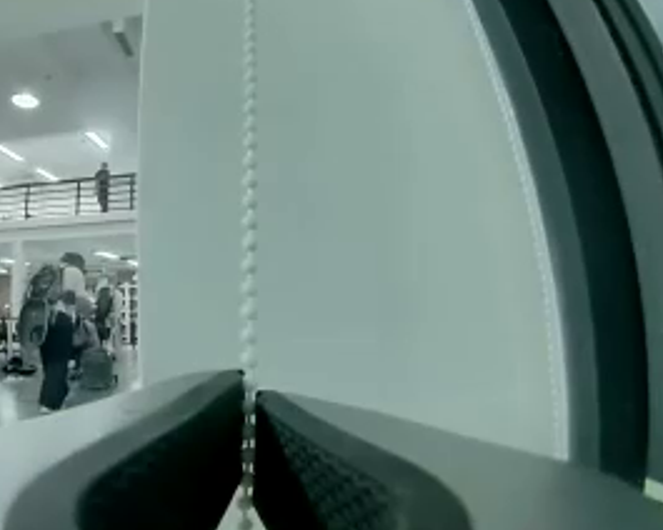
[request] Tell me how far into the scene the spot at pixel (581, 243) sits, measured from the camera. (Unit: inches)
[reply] It's about 8.0 inches away.
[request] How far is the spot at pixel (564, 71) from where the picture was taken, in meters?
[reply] 0.211 meters, roughly.
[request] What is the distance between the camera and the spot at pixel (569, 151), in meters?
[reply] Somewhere near 0.207 meters.
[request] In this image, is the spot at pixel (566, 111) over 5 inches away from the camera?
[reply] Yes
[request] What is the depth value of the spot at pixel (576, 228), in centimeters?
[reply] Estimated at 20.5 centimeters.
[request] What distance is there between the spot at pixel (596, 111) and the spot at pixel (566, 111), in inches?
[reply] That's roughly 0.8 inches.
